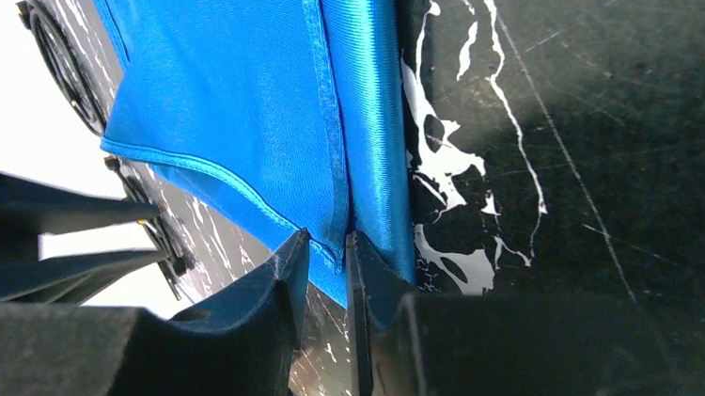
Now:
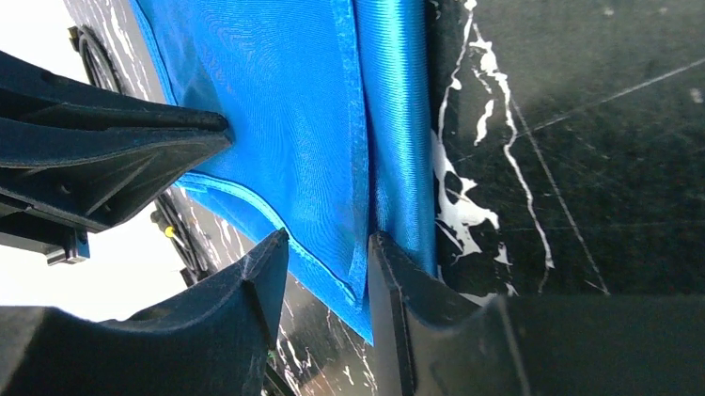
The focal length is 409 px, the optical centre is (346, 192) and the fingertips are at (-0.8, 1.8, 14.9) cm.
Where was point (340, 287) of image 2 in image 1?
[318, 250]
